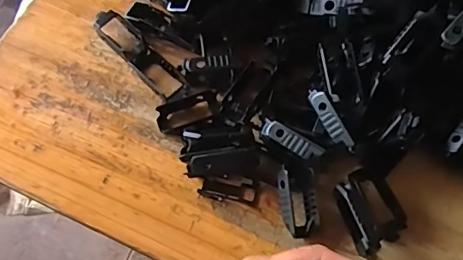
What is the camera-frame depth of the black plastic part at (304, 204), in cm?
32.1
